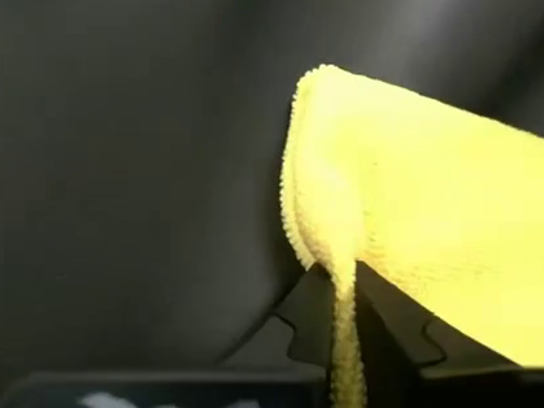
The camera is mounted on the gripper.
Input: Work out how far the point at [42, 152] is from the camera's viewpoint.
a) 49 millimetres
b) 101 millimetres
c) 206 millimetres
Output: b
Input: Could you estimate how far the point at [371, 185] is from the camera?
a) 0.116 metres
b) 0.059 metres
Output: a
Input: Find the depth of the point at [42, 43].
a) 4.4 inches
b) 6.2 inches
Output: a
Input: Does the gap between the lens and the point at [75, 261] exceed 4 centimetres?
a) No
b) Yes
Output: b
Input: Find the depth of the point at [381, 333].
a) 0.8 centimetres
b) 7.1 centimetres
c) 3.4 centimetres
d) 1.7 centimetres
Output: b
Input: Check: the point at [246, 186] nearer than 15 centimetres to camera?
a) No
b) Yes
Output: b
